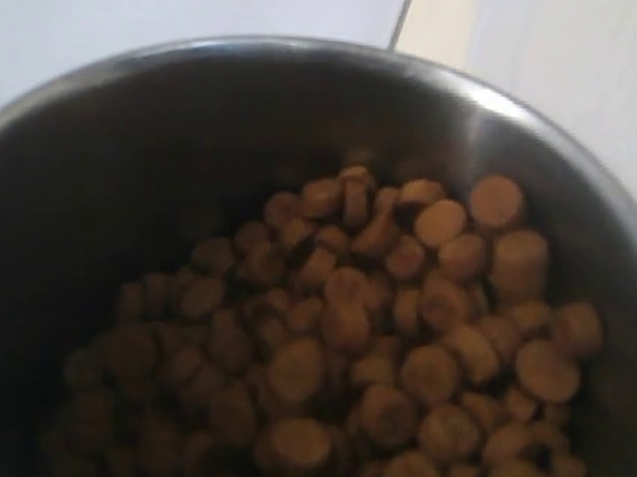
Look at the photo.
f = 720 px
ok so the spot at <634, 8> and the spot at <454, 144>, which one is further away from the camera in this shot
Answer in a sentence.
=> The spot at <634, 8> is further.
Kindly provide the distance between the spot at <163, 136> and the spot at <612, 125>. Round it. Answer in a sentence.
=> I get 23cm.
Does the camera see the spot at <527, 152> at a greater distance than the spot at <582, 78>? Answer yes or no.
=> no
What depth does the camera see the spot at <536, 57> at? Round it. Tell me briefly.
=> Roughly 33cm.
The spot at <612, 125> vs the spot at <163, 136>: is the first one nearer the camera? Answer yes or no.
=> no
